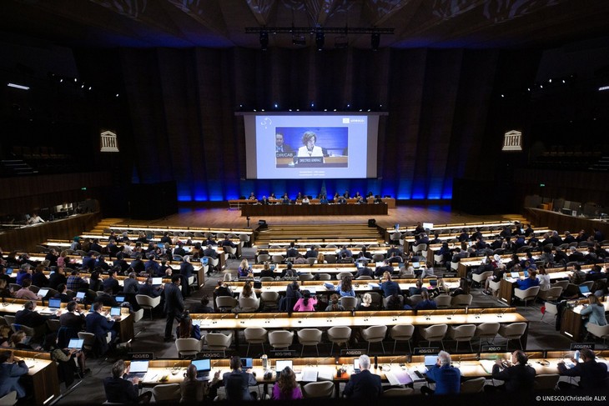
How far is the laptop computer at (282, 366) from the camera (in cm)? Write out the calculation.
Endpoints: (275, 367), (292, 367)
Physical size ~ 25.9 cm
Apparent size = 292 - 275 = 17 px
Focal length ~ 380 px
Depth = focal length * physical size / apparent size = 380 * 25.9 / 17 = 578.9 cm
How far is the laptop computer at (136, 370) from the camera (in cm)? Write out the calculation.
Endpoints: (128, 369), (148, 369)
Physical size ~ 29.0 cm
Apparent size = 148 - 128 = 20 px
Depth = focal length * physical size / apparent size = 380 * 29.0 / 20 = 551.0 cm
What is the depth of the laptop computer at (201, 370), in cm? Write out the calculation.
Endpoints: (201, 359), (201, 380)
Physical size ~ 30.0 cm
Apparent size = 380 - 359 = 21 px
Depth = focal length * physical size / apparent size = 380 * 30.0 / 21 = 542.9 cm
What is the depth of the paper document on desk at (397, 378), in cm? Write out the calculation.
Endpoints: (386, 378), (410, 377)
Physical size ~ 33.5 cm
Apparent size = sqrt((410 - 386)**2 + (378 - 377)**2) = 24 px
Depth = focal length * physical size / apparent size = 380 * 33.5 / 24 = 530.4 cm
